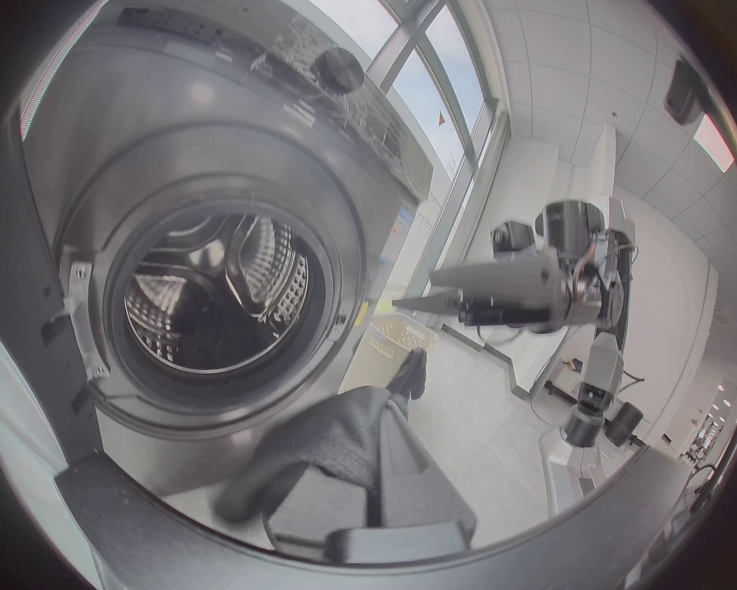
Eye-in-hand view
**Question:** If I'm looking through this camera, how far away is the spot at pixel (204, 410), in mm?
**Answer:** 225

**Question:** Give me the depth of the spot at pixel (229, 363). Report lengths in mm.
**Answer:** 334

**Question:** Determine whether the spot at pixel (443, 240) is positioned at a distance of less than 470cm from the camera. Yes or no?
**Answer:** Yes

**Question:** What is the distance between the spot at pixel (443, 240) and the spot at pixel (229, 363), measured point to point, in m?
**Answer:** 2.048

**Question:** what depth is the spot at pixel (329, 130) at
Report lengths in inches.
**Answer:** 7.3

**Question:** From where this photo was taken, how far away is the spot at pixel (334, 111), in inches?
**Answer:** 6.9

